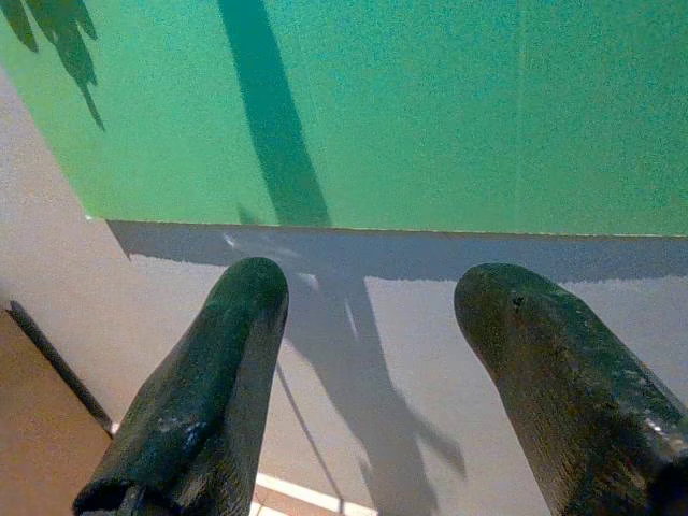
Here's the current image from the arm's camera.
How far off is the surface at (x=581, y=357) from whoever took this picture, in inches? The surface at (x=581, y=357) sits about 2.6 in away.
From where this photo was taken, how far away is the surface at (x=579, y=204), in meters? It's 0.245 m away.
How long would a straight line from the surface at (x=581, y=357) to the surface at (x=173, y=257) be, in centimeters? They're about 44.4 cm apart.
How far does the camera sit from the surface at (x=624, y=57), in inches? Roughly 7.9 in.
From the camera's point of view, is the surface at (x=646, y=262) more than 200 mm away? yes
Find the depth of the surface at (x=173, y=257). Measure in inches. I'd say 17.9 in.
